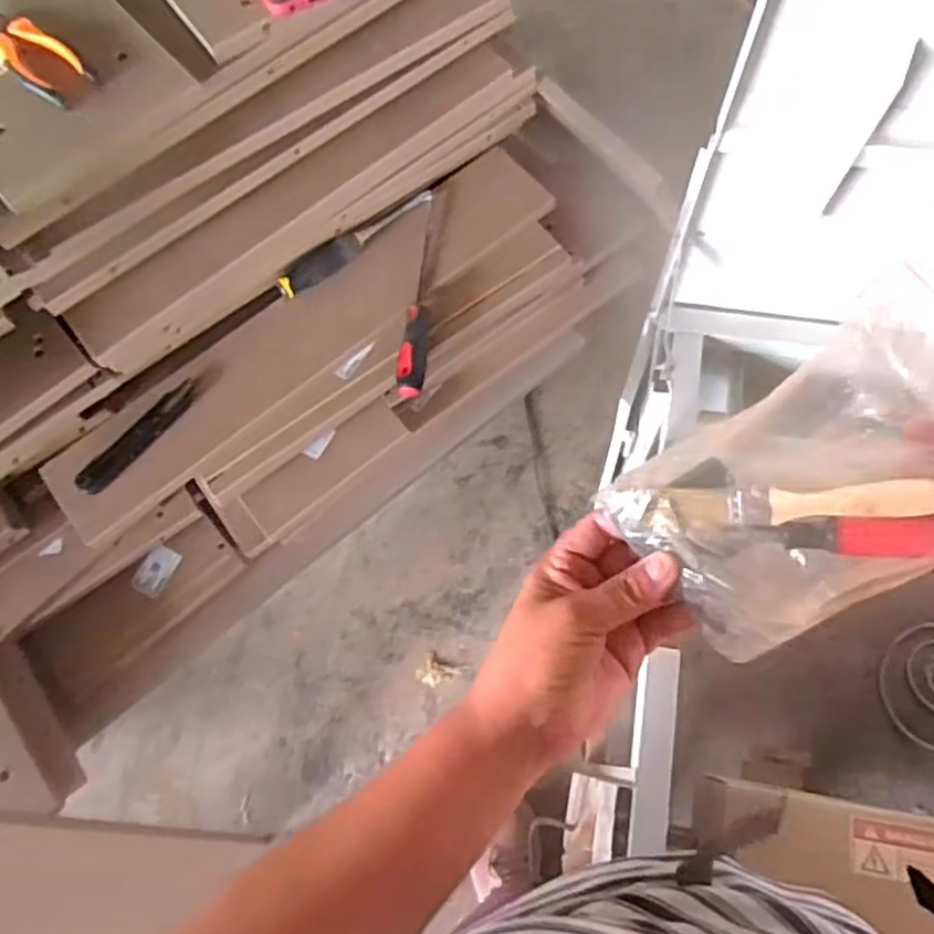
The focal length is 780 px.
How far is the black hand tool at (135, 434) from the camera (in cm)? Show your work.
Opposite edges: (79, 490), (200, 380)
Actual size parallel to the image plane ≈ 17.6 cm
Size in the image = √((200 - 79)² + (490 - 380)²) = 164 px
Distance from the camera = focal length · actual size / size in the image = 780 · 17.6 / 164 = 83.7 cm
